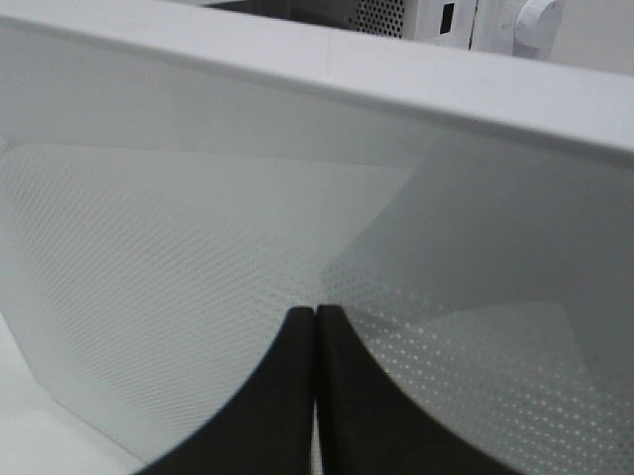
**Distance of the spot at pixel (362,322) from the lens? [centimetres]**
Approximately 12.6 centimetres

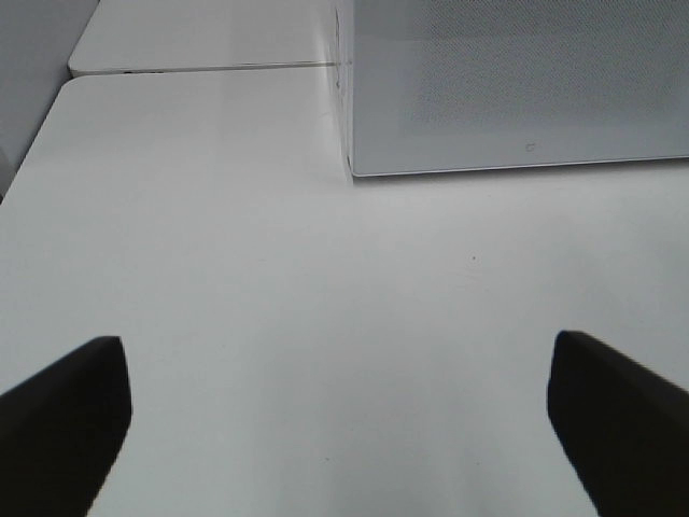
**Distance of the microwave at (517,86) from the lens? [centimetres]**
Approximately 45.7 centimetres

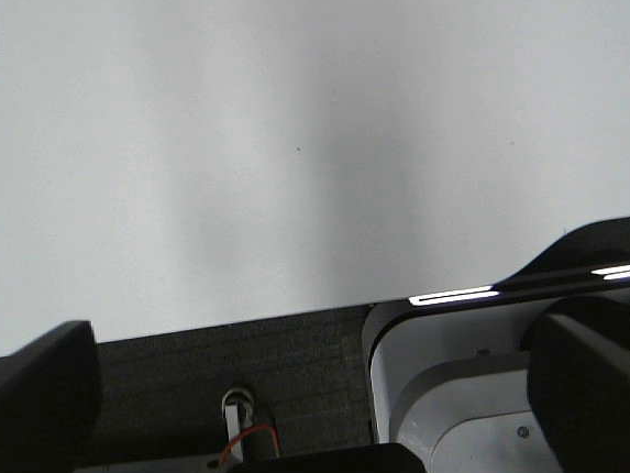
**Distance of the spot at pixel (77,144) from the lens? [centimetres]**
Approximately 24.8 centimetres

